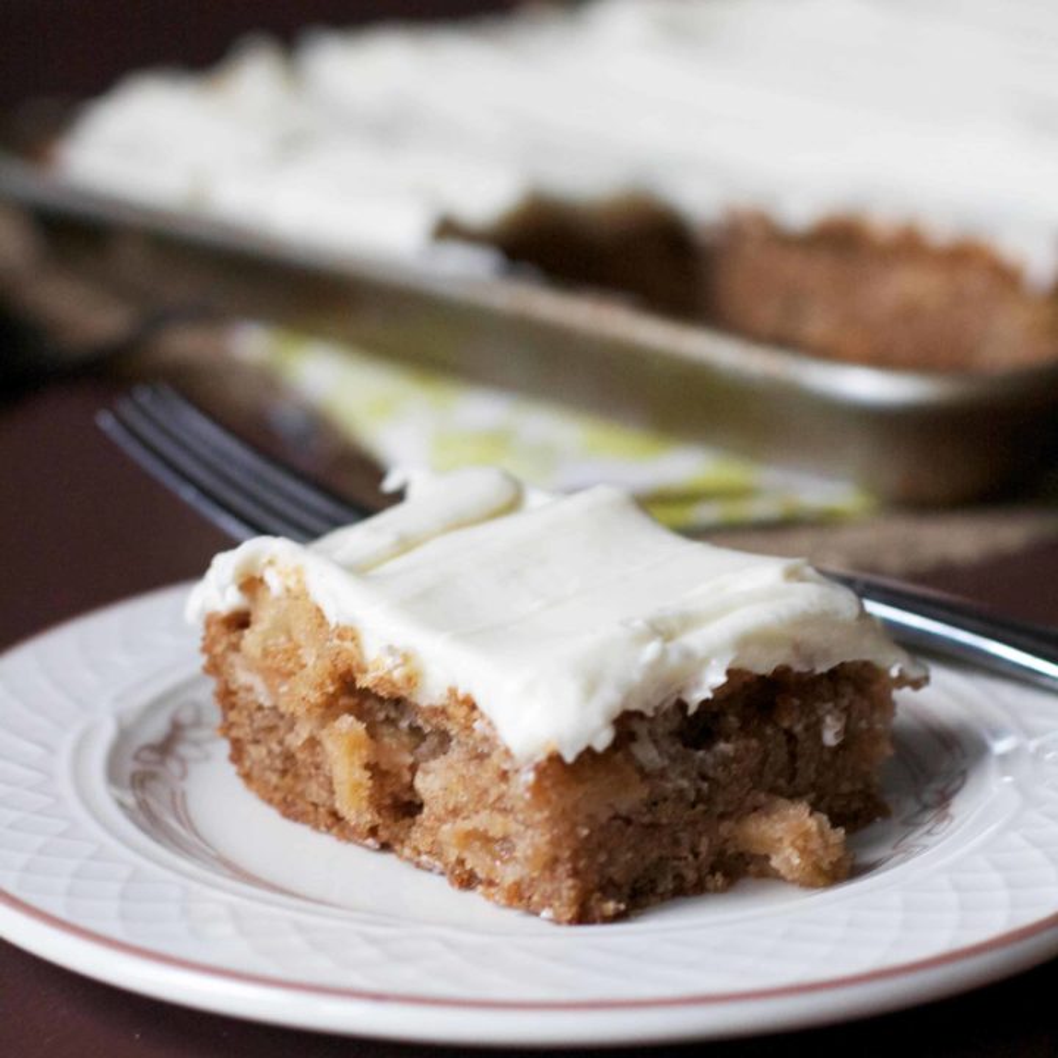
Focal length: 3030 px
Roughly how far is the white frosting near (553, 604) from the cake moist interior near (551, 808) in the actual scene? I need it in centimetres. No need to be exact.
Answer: ~3 cm
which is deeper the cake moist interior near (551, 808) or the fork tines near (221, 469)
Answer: The fork tines
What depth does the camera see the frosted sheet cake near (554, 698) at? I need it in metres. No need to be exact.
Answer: ~0.33 m
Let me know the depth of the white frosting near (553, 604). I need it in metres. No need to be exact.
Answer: ~0.35 m
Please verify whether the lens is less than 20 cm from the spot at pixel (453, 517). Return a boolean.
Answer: False
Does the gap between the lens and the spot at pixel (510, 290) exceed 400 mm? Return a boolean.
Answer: True
